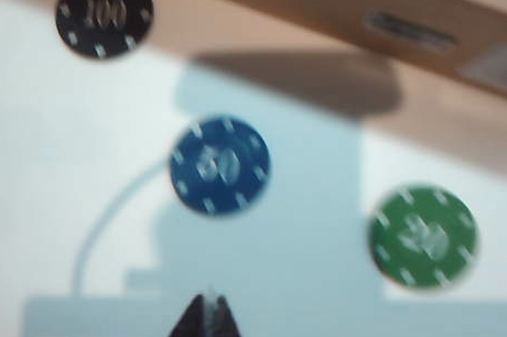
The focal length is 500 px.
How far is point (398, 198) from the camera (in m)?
0.188
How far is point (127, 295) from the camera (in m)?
0.189
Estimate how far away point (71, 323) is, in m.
0.189
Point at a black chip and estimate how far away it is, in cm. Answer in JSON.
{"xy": [104, 7], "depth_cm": 20.1}
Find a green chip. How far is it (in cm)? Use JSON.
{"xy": [422, 229], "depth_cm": 18.6}
